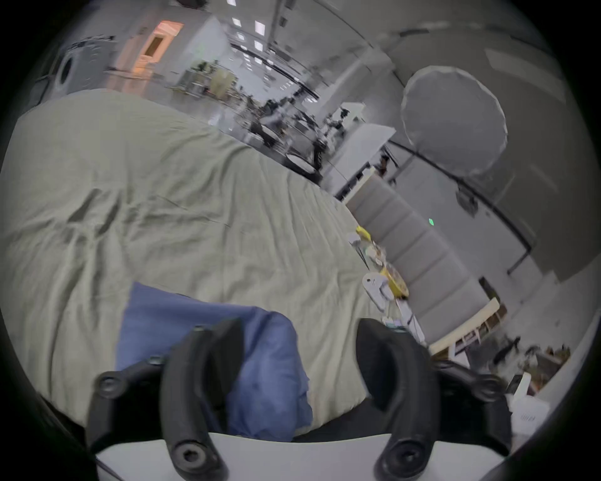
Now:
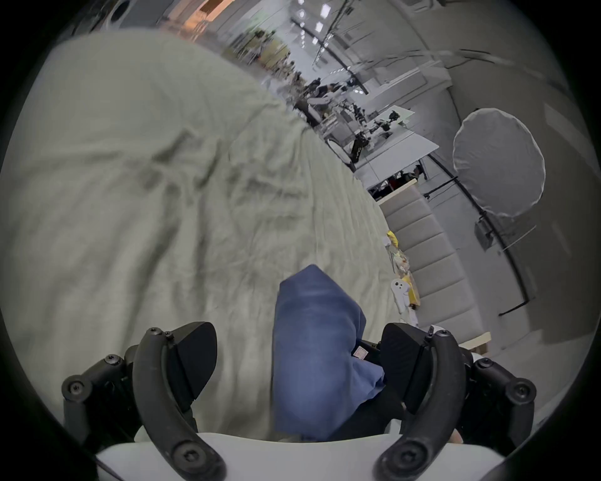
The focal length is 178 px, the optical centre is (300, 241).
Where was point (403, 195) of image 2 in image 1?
[366, 186]
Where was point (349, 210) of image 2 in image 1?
[290, 217]
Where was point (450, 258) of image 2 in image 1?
[429, 234]
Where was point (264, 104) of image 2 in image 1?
[188, 137]
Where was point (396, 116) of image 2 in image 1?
[346, 111]
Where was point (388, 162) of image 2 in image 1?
[351, 159]
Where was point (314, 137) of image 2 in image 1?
[254, 155]
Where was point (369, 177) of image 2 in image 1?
[337, 180]
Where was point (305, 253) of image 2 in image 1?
[205, 272]
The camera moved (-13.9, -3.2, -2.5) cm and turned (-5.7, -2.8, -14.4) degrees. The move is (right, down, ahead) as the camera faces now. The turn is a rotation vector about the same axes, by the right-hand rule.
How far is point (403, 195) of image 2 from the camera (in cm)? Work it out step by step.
In image 1: (366, 186)
Lens distortion: too large to triangulate
Estimated depth ≈ 117.0 cm
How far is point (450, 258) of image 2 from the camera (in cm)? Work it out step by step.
In image 1: (429, 234)
Lens distortion: too large to triangulate
Estimated depth ≈ 75.7 cm
